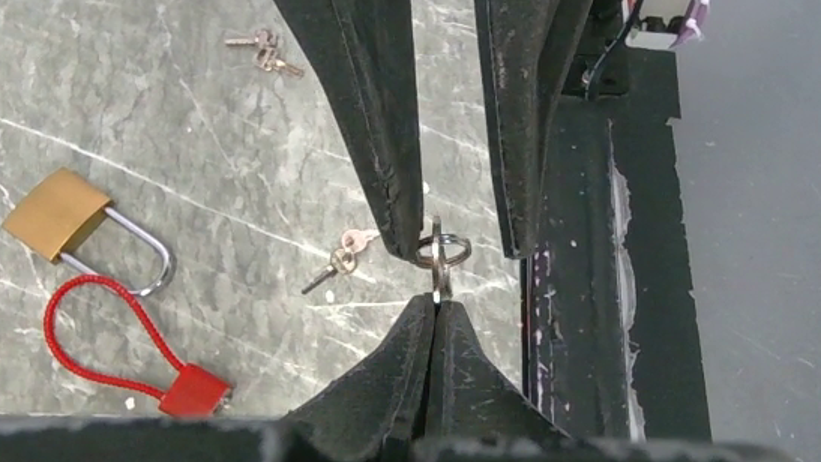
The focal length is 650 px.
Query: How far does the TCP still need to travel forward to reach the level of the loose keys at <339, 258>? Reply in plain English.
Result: Roughly 19.7 cm ahead of the tips.
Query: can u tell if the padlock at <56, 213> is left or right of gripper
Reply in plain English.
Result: Easy: left.
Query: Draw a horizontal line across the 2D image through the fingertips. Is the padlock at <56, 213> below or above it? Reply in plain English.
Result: The padlock at <56, 213> appears above the fingertips in the 2D image.
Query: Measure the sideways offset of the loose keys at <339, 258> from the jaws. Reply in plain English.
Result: Something like 8.7 cm to the left.
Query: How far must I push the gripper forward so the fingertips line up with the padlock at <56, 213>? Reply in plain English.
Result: Around 20.7 cm to go.
